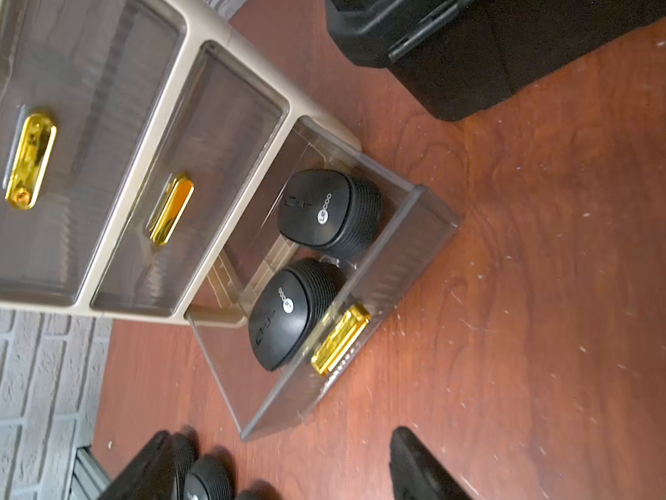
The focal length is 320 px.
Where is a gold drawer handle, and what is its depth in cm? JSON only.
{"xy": [39, 128], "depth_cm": 15.8}
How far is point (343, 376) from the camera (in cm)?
24.7
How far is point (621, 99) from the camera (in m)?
0.161
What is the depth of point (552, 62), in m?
0.175
